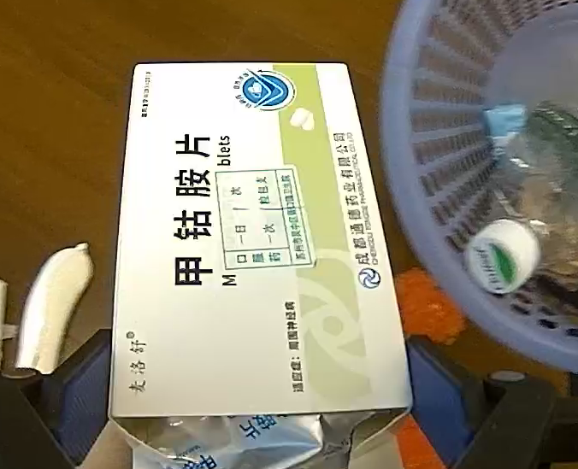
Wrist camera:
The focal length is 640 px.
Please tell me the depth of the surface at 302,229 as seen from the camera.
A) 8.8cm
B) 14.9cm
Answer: B
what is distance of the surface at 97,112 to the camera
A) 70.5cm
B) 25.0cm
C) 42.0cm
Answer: C
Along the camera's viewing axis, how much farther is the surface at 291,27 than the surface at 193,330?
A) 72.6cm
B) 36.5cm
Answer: B
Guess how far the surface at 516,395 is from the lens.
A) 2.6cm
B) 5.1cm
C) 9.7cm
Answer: C
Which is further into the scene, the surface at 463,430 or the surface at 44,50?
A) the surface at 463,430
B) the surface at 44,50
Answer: B
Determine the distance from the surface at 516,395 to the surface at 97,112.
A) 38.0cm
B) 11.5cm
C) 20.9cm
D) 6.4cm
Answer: A
